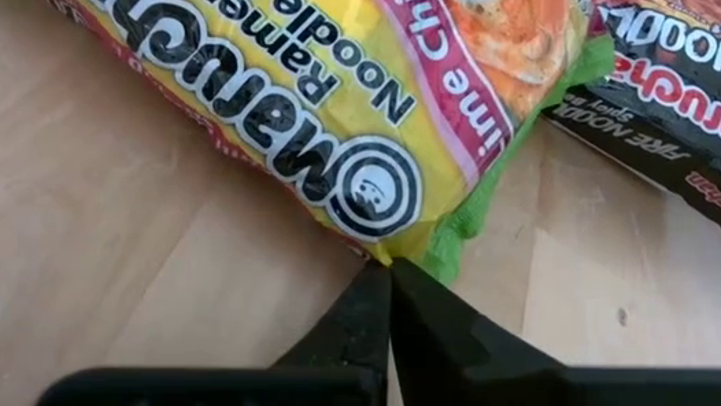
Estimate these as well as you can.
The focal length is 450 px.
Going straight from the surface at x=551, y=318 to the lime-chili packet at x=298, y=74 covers 9.9 centimetres.
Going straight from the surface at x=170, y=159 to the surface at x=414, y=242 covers 6.0 centimetres.
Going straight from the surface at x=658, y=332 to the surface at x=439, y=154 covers 10.7 centimetres.
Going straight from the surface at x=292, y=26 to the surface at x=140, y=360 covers 7.4 centimetres.
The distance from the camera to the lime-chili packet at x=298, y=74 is 9.3 centimetres.
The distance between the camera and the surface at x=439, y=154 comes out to 10.1 centimetres.
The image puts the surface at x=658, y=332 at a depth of 14.8 centimetres.
